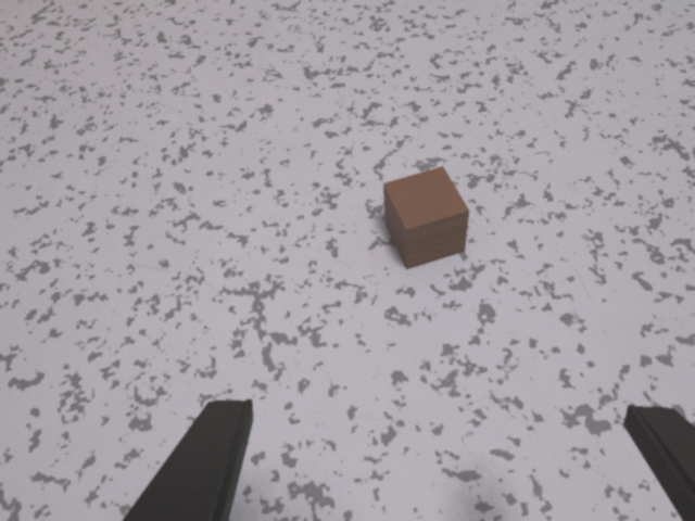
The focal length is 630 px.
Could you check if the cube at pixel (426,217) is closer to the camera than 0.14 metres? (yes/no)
no
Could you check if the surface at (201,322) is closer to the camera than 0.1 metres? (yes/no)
no
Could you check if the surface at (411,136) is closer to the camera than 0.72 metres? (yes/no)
yes
